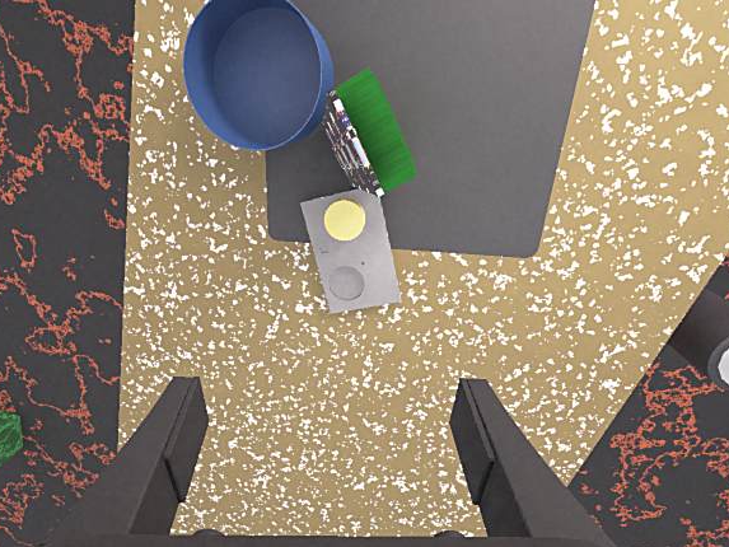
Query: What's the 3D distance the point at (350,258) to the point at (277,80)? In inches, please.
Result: 8.7 inches
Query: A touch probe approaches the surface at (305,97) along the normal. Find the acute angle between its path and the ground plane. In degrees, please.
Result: 90 deg
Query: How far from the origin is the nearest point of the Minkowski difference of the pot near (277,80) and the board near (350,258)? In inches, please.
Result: 2.7 inches
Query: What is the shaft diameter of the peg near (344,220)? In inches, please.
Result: 1.9 inches
